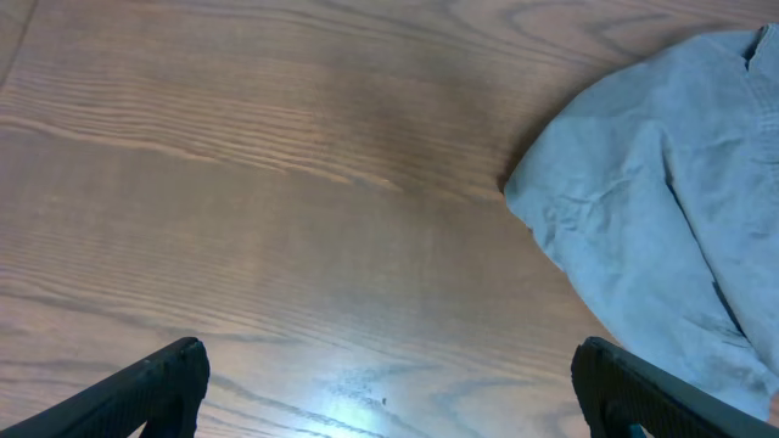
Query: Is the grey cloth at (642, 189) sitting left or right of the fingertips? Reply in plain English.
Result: With respect to the fingers, the grey cloth is located on the right.
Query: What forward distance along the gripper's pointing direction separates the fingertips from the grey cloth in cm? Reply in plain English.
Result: Along where the gripper points, the separation between its tips and the grey cloth is 29.7 centimetres.
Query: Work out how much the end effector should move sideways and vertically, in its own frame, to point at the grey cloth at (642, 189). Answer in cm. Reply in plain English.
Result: To center the grey cloth at (642, 189) on the tool axis, the gripper moves 25.1 centimetres to the right and 7.4 centimetres down.
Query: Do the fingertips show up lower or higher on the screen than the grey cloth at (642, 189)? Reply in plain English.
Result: In the photo, the fingertips appear lower than the grey cloth at (642, 189).
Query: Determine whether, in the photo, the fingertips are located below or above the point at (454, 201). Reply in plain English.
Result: The fingertips appear below the point at (454, 201) in the photo.
